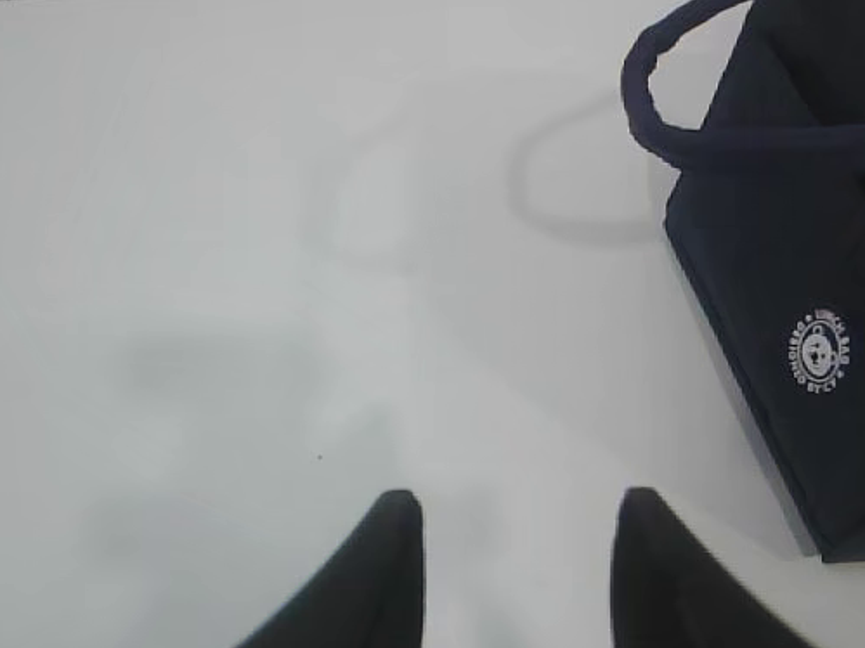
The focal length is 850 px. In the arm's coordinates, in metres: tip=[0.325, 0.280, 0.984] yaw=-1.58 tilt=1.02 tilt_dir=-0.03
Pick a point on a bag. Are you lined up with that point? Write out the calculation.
Bag: at (862, 222)
Spot straight below the gripper: below the image
Gap right in the image ≈ 0.127 m
Gap up in the image ≈ 0.171 m
Image right, in the arm's axes = (cos(yaw), sin(yaw)) = (cos(-1.58), sin(-1.58)) = (-0.009, -1.000)
Image up, in the arm's axes = (-sin(yaw), cos(yaw)) = (1.000, -0.009)
Move = gap right × image right + gap up × image up = 0.127 × (-0.009, -1.000) + 0.171 × (1.000, -0.009) = (0.170, -0.129) m
New position = tip + move = (0.325, 0.280) + (0.170, -0.129) = (0.495, 0.151) m
Distance to move = √(0.170² + (-0.129)²) = 0.213 m
Lined up (within 0.02 m)? 0.213 ≥ 0.02, so no
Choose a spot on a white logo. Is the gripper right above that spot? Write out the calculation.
White logo: at (817, 345)
Spot straight below the gripper: below the image
Gap right in the image ≈ 0.127 m
Gap up in the image ≈ 0.157 m
Image right, in the arm's axes = (cos(yaw), sin(yaw)) = (cos(-1.58), sin(-1.58)) = (-0.009, -1.000)
Image up, in the arm's axes = (-sin(yaw), cos(yaw)) = (1.000, -0.009)
Move = gap right × image right + gap up × image up = 0.127 × (-0.009, -1.000) + 0.157 × (1.000, -0.009) = (0.156, -0.128) m
New position = tip + move = (0.325, 0.280) + (0.156, -0.128) = (0.481, 0.152) m
Distance to move = √(0.156² + (-0.128)²) = 0.202 m
Lined up (within 0.02 m)? 0.202 ≥ 0.02, so no
